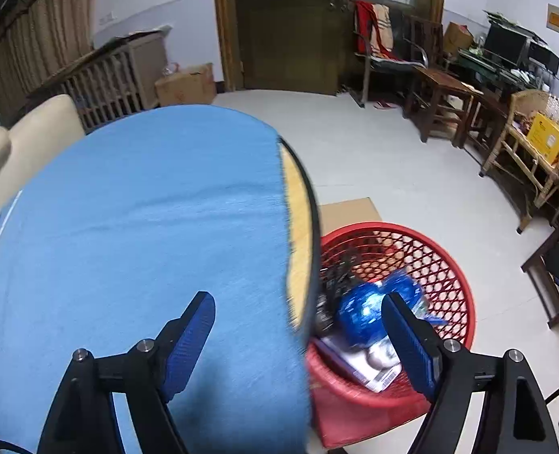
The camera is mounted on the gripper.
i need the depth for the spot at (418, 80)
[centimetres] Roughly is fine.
Depth: 148 centimetres.
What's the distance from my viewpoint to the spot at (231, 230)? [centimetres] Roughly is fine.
Estimated at 28 centimetres.
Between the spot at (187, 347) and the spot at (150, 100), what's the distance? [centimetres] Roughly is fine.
Close to 226 centimetres.
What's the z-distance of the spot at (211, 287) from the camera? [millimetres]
236 millimetres from the camera.
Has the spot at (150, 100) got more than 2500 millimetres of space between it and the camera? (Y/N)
N
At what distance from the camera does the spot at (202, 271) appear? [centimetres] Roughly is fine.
25 centimetres from the camera.
